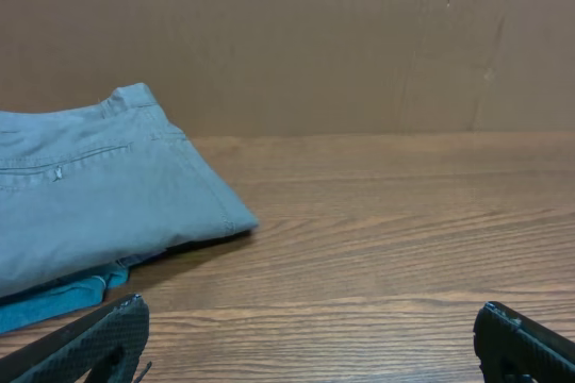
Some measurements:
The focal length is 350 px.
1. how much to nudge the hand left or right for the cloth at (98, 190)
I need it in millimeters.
195 millimetres left.
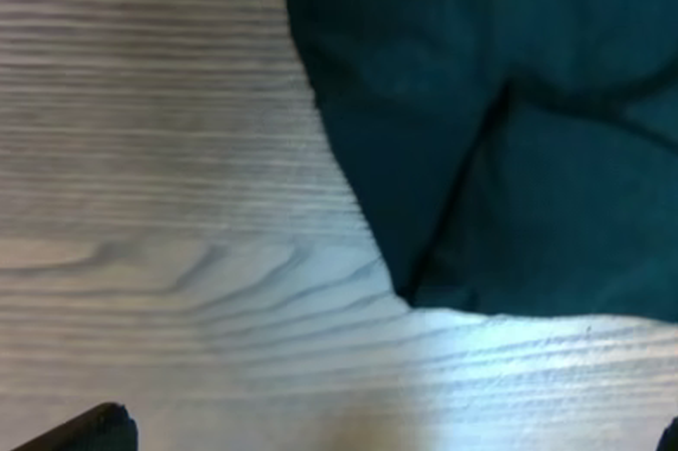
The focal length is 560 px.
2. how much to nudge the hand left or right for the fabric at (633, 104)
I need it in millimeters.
70 millimetres right.
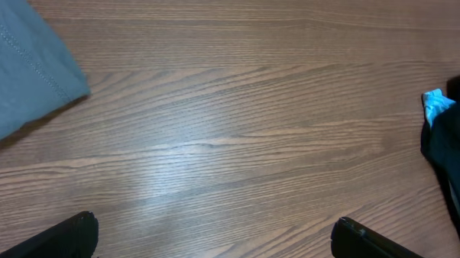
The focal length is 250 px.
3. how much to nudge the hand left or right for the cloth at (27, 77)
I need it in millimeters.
218 millimetres left.
